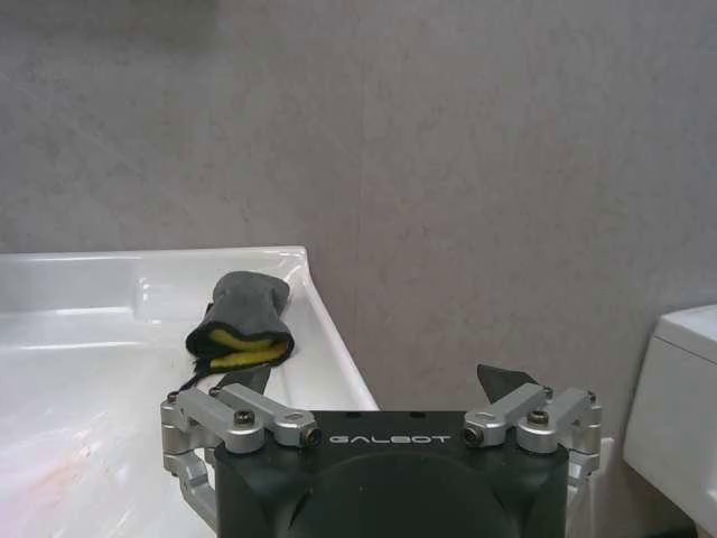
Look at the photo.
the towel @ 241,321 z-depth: 42.7 cm
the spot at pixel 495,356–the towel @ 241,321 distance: 52.1 cm
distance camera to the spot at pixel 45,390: 41.6 cm
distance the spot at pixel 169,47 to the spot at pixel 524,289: 64.1 cm
